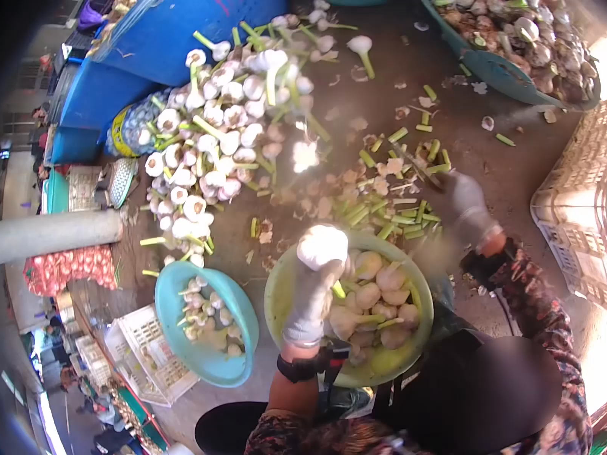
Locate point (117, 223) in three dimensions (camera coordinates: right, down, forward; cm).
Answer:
(-86.3, -3.3, 82.7)

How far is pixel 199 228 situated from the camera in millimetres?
637

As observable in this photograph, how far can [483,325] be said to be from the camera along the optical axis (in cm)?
42.3

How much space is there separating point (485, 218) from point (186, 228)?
69.9 centimetres

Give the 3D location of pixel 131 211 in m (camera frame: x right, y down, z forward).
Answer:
(-0.783, -0.083, 0.844)

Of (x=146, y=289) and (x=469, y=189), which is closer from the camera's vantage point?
(x=469, y=189)

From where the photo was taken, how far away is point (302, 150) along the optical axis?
0.31m

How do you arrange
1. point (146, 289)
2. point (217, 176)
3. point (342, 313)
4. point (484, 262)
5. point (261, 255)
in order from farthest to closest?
point (146, 289)
point (261, 255)
point (217, 176)
point (342, 313)
point (484, 262)

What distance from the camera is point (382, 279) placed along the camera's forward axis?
0.42 m

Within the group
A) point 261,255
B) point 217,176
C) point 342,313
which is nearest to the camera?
point 342,313

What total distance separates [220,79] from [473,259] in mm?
631

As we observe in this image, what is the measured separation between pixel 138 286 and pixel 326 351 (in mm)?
988

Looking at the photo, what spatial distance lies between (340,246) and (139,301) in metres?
1.30

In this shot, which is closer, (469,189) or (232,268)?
(469,189)

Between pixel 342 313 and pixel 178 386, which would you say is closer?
pixel 342 313

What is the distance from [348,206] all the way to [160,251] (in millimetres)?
784

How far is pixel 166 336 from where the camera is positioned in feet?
2.18

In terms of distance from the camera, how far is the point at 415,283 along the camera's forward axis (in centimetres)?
38.4

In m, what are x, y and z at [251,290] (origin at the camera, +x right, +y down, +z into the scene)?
(-0.154, 0.181, 0.657)

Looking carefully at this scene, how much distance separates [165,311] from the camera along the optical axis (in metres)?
0.66

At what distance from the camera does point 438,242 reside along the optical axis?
45.6cm

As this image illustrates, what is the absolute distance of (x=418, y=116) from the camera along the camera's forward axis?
45.9 cm

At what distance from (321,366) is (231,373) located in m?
0.48
